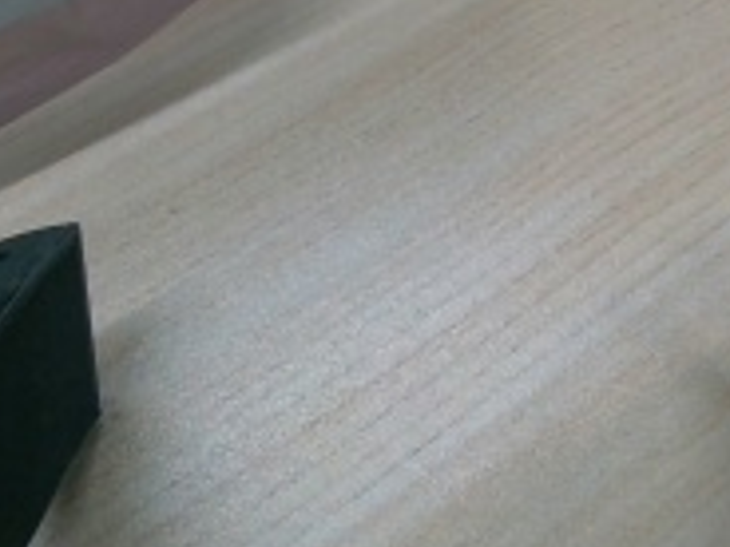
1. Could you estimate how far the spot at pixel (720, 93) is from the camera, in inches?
5.0 inches, roughly.
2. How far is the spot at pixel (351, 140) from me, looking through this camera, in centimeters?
It's 12.2 centimeters away.
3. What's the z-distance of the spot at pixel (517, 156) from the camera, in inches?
Estimated at 4.8 inches.
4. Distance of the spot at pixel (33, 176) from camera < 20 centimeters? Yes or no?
Yes.
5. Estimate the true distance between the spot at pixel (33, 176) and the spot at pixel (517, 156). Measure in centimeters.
Roughly 6.8 centimeters in a straight line.
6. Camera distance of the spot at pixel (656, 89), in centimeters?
Its depth is about 12.7 centimeters.
